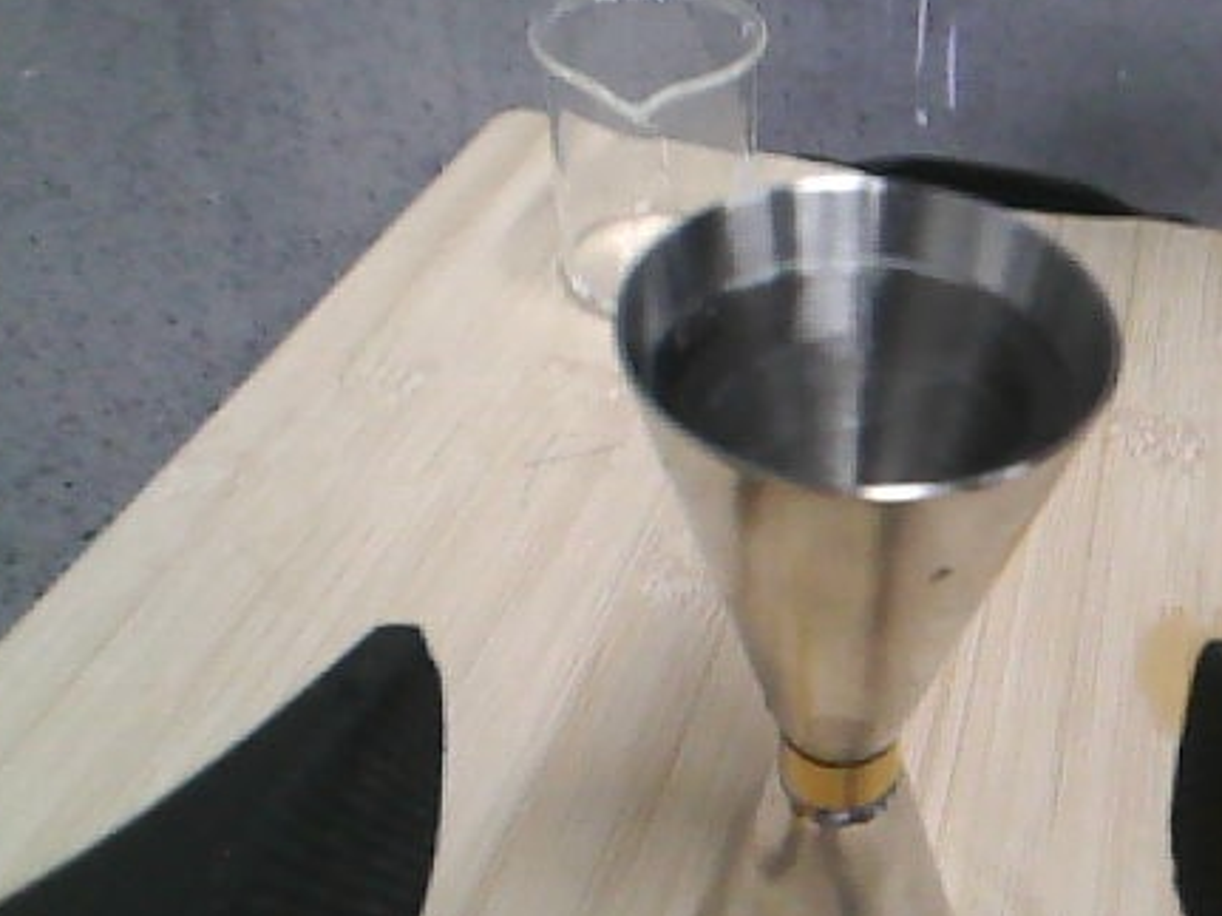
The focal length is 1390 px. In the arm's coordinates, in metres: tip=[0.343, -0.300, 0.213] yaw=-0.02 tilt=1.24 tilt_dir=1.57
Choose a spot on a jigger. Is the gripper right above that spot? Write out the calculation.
Jigger: pixel (860, 531)
Spot straight below the gripper: below the picture
Gap right in the picture: about 0.004 m
Gap up in the picture: about 0.012 m
Picture right, in the arm's axes = (cos(yaw), sin(yaw)) = (cos(-0.02), sin(-0.02)) = (1.000, -0.020)
Picture up, in the arm's axes = (-sin(yaw), cos(yaw)) = (0.020, 1.000)
Move = gap right * picture right + gap up * picture up = 0.004 * (1.000, -0.020) + 0.012 * (0.020, 1.000) = (0.004, 0.012) m
Goal = tip + move = (0.343, -0.300) + (0.004, 0.012) = (0.347, -0.288) m
Length of the move = sqrt(0.004^2 + 0.012^2) = 0.013 m
Lined up (within 0.02 m)? 0.013 < 0.02, so yes
